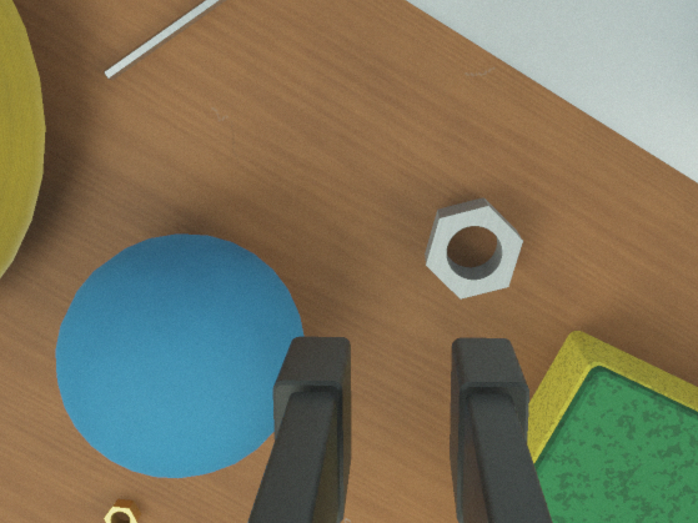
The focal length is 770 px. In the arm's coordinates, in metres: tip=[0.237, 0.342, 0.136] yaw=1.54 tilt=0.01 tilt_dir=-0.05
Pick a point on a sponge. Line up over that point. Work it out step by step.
Sponge: pixel (649, 446)
Going straight down, the gripper lands at: (401, 232)
Offset right in the image: about 0.072 m
Offset up in the image: about -0.053 m
Image right, in the arm's axes = (cos(yaw), sin(yaw)) = (cos(1.54), sin(1.54)) = (0.031, 1.000)
Image up, in the arm's axes = (-sin(yaw), cos(yaw)) = (-1.000, 0.031)
Move = offset right * image right + offset up * image up = 0.072 * (0.031, 1.000) + (-0.053) * (-1.000, 0.031) = (0.055, 0.070) m
New position = tip + move = (0.237, 0.342) + (0.055, 0.070) = (0.292, 0.412) m
Distance to move = sqrt(0.055^2 + 0.070^2) = 0.089 m
Lined up already (within 0.02 m)? 0.089 >= 0.02, so no
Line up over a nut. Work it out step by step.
Nut: pixel (485, 272)
Going straight down, the gripper lands at: (401, 232)
Offset right in the image: about 0.026 m
Offset up in the image: about -0.009 m
Image right, in the arm's axes = (cos(yaw), sin(yaw)) = (cos(1.54), sin(1.54)) = (0.031, 1.000)
Image up, in the arm's axes = (-sin(yaw), cos(yaw)) = (-1.000, 0.031)
Move = offset right * image right + offset up * image up = 0.026 * (0.031, 1.000) + (-0.009) * (-1.000, 0.031) = (0.010, 0.026) m
New position = tip + move = (0.237, 0.342) + (0.010, 0.026) = (0.247, 0.368) m
Distance to move = sqrt(0.010^2 + 0.026^2) = 0.028 m
Lined up already (within 0.02 m)? 0.028 >= 0.02, so no
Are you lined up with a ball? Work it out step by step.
Ball: pixel (176, 355)
Going straight down, the gripper lands at: (401, 232)
Offset right in the image: about -0.053 m
Offset up in the image: about -0.015 m
Image right, in the arm's axes = (cos(yaw), sin(yaw)) = (cos(1.54), sin(1.54)) = (0.031, 1.000)
Image up, in the arm's axes = (-sin(yaw), cos(yaw)) = (-1.000, 0.031)
Move = offset right * image right + offset up * image up = -0.053 * (0.031, 1.000) + (-0.015) * (-1.000, 0.031) = (0.013, -0.053) m
New position = tip + move = (0.237, 0.342) + (0.013, -0.053) = (0.250, 0.289) m
Distance to move = sqrt(0.013^2 + (-0.053)^2) = 0.055 m
Lined up (within 0.02 m)? 0.055 >= 0.02, so no
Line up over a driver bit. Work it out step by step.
Driver bit: pixel (202, 8)
Going straight down, the gripper lands at: (401, 232)
Offset right in the image: about -0.058 m
Offset up in the image: about 0.068 m
Image right, in the arm's axes = (cos(yaw), sin(yaw)) = (cos(1.54), sin(1.54)) = (0.031, 1.000)
Image up, in the arm's axes = (-sin(yaw), cos(yaw)) = (-1.000, 0.031)
Move = offset right * image right + offset up * image up = -0.058 * (0.031, 1.000) + 0.068 * (-1.000, 0.031) = (-0.070, -0.056) m
New position = tip + move = (0.237, 0.342) + (-0.070, -0.056) = (0.167, 0.286) m
Distance to move = sqrt((-0.070)^2 + (-0.056)^2) = 0.090 m
Lined up already (within 0.02 m)? 0.090 >= 0.02, so no
